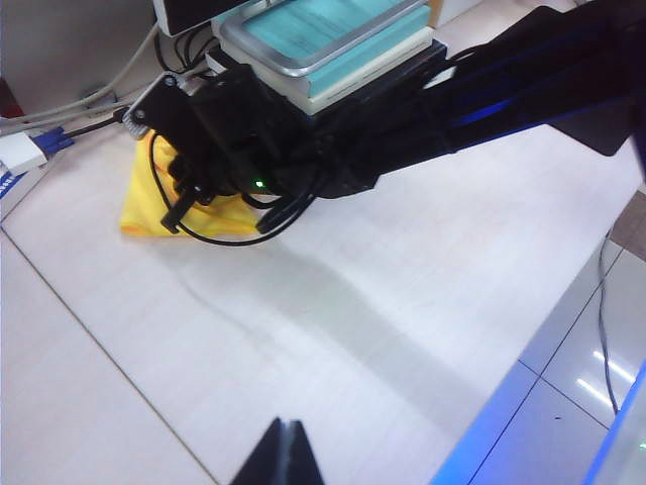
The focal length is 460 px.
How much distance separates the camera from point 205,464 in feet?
1.268

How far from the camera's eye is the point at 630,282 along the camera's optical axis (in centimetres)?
142.5

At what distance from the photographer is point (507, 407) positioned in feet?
3.877

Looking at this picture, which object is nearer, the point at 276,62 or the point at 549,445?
the point at 276,62

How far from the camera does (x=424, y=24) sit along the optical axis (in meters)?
0.673

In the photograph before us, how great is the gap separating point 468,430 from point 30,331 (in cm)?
42.0

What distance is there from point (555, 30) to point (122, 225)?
0.442m

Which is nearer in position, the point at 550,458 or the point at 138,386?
the point at 138,386

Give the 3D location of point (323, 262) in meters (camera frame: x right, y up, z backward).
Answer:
(-0.009, -0.021, -0.512)

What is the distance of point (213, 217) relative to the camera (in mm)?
510

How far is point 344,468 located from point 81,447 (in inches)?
8.74

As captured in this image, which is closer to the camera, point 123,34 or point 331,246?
point 331,246

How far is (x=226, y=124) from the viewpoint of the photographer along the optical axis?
36.3 centimetres

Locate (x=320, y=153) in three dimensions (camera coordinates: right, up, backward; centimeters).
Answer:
(-0.9, 7.1, -35.9)

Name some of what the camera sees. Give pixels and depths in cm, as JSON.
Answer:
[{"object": "rag", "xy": [152, 208], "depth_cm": 50.2}]

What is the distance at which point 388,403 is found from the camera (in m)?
0.428

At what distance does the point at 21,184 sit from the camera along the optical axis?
51.7cm

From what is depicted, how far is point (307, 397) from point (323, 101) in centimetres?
35.7
